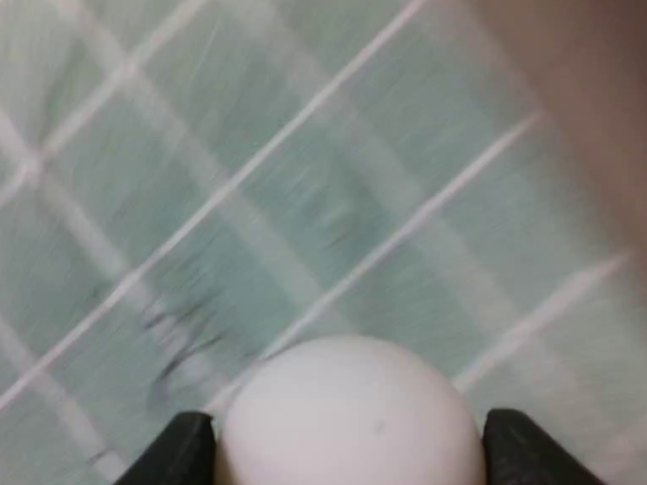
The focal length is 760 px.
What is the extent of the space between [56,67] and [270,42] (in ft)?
0.227

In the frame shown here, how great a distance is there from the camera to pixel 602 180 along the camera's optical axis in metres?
0.221

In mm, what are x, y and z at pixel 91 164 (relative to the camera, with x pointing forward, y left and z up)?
(243, 73, 25)

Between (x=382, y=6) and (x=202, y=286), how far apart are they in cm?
10.0

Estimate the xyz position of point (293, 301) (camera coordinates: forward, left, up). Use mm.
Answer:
(235, 9, -18)

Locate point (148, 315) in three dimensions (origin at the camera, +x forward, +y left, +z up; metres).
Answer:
(0.243, 0.056, -0.023)

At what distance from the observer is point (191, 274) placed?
24.1 cm

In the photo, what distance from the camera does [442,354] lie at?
0.756 ft

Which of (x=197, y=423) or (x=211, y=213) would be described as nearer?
(x=197, y=423)

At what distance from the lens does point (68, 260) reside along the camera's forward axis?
24.6 cm

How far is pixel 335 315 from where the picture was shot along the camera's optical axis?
233 mm

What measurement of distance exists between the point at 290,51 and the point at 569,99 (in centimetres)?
8.2

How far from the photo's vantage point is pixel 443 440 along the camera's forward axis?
102 millimetres

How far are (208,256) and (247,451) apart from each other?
14.1cm

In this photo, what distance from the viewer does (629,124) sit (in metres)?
0.220

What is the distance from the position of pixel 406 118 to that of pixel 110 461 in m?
0.143

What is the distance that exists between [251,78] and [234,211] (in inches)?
1.59

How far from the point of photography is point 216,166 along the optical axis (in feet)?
0.777

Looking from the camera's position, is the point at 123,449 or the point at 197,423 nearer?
the point at 197,423

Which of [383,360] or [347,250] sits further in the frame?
[347,250]

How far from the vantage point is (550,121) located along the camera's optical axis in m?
0.221
